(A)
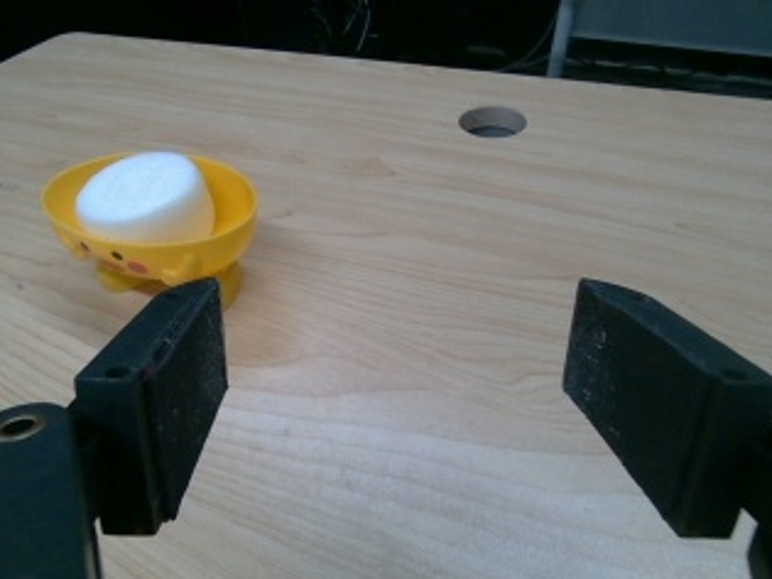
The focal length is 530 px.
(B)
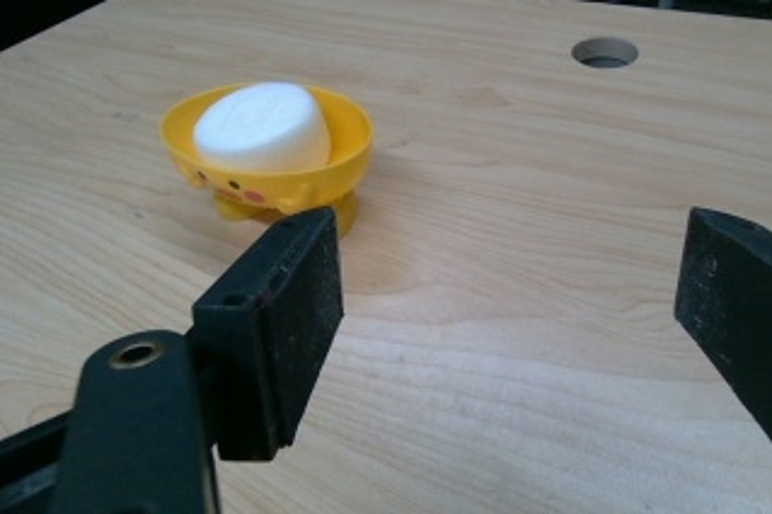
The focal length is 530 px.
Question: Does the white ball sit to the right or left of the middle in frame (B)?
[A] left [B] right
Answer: [A]

